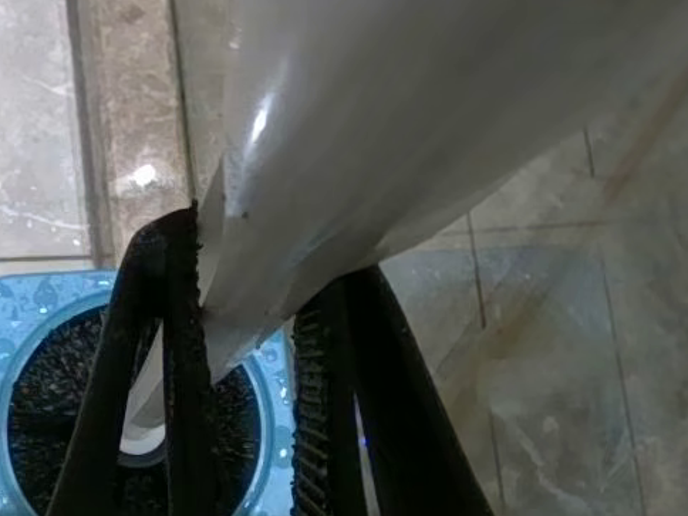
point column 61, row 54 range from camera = 46.9 centimetres
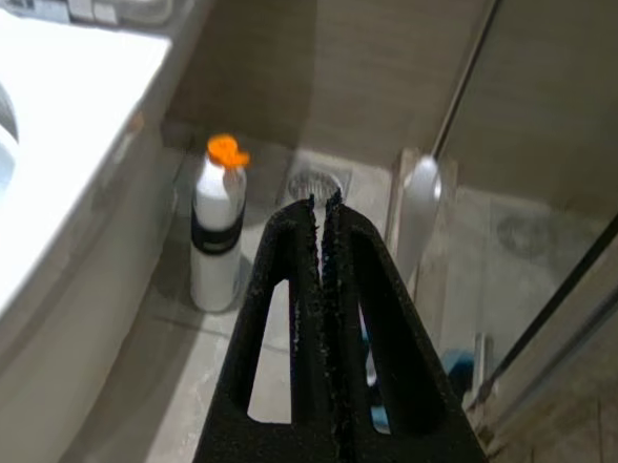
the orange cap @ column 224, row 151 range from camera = 69.5 centimetres
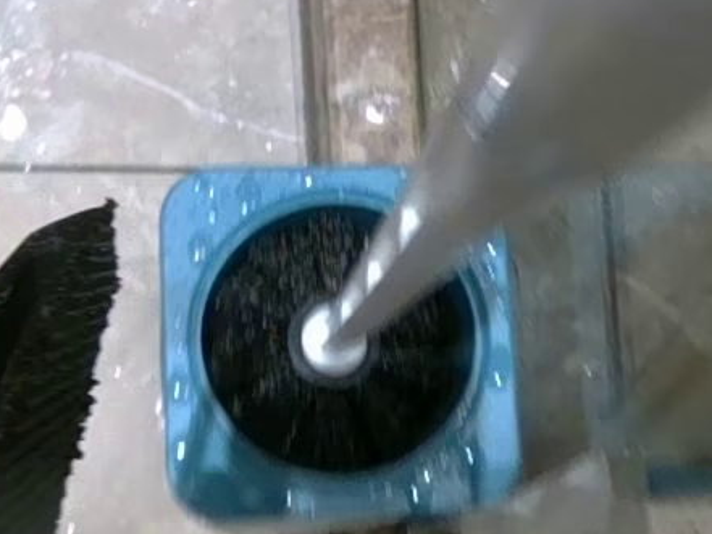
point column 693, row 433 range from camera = 47.9 centimetres
